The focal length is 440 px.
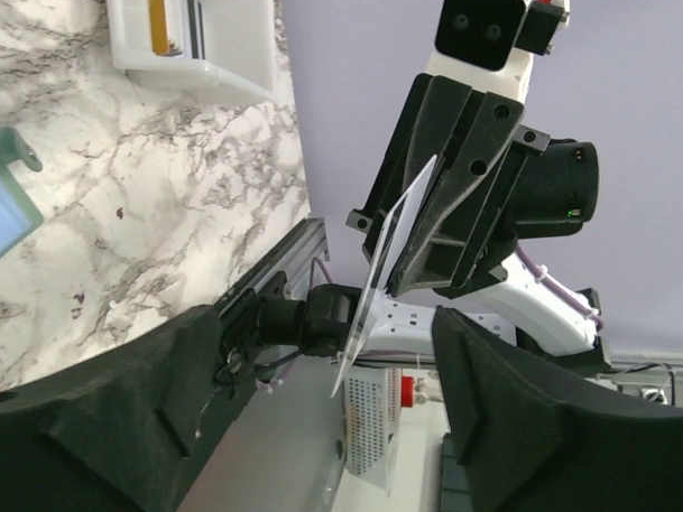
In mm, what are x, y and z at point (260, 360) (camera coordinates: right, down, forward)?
(-113, 145, 611)

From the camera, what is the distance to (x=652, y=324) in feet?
2.51

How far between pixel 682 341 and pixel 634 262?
0.17 metres

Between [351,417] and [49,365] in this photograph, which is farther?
[351,417]

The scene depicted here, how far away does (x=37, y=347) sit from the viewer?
0.30 metres

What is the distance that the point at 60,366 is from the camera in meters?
0.32

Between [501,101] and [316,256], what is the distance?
64.1cm

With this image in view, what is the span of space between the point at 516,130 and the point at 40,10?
324 mm

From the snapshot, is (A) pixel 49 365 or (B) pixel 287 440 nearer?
(A) pixel 49 365

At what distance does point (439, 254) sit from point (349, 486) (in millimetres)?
955

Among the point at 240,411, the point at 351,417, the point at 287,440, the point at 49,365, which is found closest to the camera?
the point at 49,365

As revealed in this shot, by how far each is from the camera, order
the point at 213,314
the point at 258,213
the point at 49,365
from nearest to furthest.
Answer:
the point at 213,314 < the point at 49,365 < the point at 258,213

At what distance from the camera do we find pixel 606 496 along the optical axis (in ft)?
0.18

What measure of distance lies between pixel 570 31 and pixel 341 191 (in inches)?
16.97

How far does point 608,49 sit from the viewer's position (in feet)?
2.04

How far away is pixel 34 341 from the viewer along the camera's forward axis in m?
0.29

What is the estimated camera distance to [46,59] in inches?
12.05

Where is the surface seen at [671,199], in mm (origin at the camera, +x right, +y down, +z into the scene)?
(519, -88, 683)

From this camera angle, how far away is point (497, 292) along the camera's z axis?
405 mm

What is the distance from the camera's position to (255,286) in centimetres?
59.8

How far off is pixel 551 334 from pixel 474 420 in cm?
41.0

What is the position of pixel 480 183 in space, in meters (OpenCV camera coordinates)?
(0.073, -0.038, 0.230)
